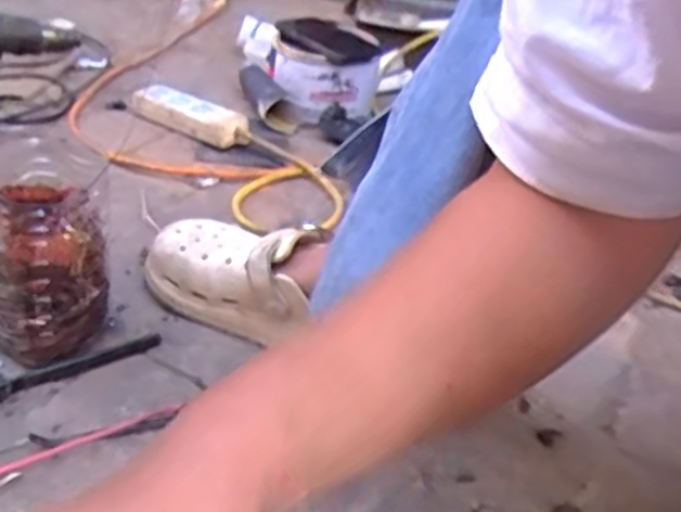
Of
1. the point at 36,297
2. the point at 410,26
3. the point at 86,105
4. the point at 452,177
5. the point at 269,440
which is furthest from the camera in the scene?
the point at 410,26

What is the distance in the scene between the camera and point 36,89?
99.5cm

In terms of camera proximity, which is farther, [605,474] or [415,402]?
[605,474]

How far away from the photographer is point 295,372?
0.250 metres

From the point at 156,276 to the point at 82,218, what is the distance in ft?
0.369

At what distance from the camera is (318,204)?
0.853 m

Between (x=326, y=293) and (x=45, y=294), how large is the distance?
22.4 centimetres

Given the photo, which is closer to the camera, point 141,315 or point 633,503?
point 633,503

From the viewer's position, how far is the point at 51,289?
55.1 cm

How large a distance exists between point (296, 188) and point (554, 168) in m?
0.582

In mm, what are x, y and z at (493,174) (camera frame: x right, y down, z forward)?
(67, -37, 346)

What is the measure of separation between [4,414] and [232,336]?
0.628ft

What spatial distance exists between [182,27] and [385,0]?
354 mm

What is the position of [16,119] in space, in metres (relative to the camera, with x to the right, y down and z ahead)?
(-0.410, -0.172, 0.923)

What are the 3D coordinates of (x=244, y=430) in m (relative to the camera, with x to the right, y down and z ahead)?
(-0.029, 0.052, 0.227)

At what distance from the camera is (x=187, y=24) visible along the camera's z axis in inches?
51.76

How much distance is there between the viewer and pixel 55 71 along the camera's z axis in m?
1.057

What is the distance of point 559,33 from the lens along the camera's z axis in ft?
0.926

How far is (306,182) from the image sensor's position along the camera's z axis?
878mm

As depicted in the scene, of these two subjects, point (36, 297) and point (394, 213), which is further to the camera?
point (36, 297)

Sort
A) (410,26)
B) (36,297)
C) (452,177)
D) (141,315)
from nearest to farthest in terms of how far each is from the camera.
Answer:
(452,177)
(36,297)
(141,315)
(410,26)

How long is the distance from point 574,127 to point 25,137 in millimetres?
784

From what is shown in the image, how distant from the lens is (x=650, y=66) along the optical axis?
265 millimetres
